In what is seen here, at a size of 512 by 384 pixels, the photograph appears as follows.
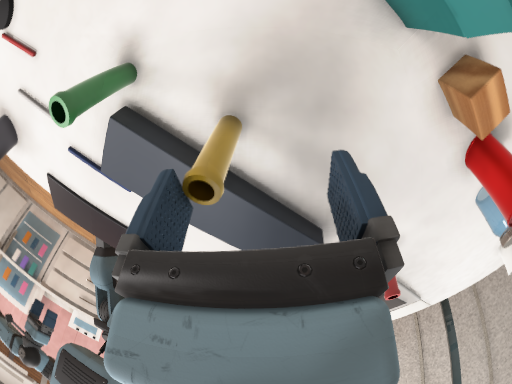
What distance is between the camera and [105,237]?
0.388 metres

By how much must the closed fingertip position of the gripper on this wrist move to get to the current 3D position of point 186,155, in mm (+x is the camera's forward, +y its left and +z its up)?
(73, 69, 31)

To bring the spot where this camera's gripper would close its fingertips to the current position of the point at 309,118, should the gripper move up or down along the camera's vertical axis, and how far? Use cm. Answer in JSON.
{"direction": "up", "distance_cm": 6.2}

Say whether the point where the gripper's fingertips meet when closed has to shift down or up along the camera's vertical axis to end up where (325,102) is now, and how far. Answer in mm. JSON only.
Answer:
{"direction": "up", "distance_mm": 74}

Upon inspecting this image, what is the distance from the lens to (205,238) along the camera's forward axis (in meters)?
0.338

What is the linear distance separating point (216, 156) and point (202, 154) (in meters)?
0.011

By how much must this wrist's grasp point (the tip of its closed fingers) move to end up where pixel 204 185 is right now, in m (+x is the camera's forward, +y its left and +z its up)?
(0.017, 0.036, -0.001)

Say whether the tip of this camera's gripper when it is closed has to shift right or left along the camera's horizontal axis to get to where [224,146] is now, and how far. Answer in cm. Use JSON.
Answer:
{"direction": "left", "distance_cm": 2.2}

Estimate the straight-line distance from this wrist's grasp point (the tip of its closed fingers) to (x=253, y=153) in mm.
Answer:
92

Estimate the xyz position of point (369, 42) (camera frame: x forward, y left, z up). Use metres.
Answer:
(0.125, -0.094, 0.123)

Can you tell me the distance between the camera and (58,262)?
5.766ft

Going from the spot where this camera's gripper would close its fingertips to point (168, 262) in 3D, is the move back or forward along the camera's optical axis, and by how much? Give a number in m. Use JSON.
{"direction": "back", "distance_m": 0.063}

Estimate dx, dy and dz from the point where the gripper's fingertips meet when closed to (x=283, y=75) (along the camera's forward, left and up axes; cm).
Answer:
(2.7, -2.5, 9.2)

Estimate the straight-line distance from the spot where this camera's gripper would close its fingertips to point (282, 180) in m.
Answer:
0.111

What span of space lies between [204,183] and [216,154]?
0.024 meters

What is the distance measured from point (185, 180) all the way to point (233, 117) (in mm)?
91

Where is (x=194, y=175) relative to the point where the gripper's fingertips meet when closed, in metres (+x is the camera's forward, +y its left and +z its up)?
(-0.009, 0.035, 0.004)

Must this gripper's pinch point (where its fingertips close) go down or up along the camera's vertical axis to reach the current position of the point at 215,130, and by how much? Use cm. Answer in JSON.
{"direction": "up", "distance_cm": 4.5}

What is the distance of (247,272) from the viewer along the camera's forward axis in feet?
0.204

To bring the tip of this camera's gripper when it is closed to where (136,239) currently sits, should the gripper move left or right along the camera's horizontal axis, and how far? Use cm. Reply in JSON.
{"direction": "left", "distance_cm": 5.4}
